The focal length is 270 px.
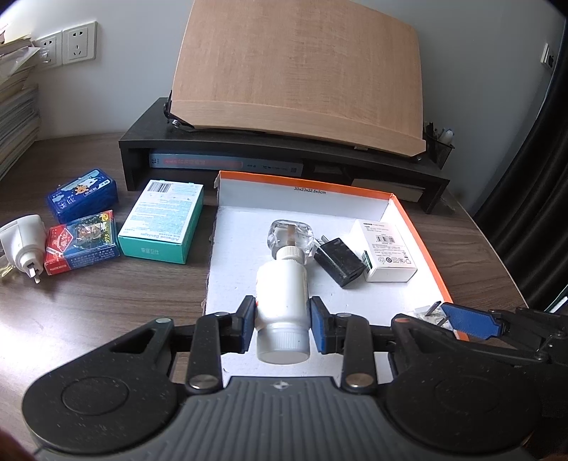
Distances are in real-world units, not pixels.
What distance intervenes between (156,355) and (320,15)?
448 mm

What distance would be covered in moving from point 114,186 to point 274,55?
0.887 feet

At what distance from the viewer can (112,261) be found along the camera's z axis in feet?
0.755

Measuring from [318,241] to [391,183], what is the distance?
6.99 inches

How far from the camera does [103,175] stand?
27.2 cm

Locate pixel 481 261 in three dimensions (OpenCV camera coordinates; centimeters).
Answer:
(33.3, 3.3, 35.0)

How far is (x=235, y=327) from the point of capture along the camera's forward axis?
0.343 ft

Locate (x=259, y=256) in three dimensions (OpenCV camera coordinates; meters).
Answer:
(-0.023, 0.015, 0.270)

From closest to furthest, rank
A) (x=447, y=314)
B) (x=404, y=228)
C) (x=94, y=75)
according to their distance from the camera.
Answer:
(x=447, y=314)
(x=404, y=228)
(x=94, y=75)

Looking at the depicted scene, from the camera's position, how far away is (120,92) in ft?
1.240

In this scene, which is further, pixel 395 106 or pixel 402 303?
pixel 395 106

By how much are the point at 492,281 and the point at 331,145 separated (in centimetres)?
33.1

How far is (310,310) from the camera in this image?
0.137 meters

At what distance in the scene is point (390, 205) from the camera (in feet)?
1.074

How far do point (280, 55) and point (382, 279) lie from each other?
315mm

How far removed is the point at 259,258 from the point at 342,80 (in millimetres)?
275

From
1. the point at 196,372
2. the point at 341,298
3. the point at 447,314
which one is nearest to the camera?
the point at 196,372

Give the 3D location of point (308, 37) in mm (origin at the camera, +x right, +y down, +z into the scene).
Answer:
(39, -294, 296)

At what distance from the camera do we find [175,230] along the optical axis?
0.236 meters

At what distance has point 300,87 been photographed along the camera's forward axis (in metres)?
0.313

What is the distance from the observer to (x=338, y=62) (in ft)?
1.029

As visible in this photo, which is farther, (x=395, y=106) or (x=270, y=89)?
(x=395, y=106)

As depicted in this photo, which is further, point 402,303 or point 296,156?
point 296,156
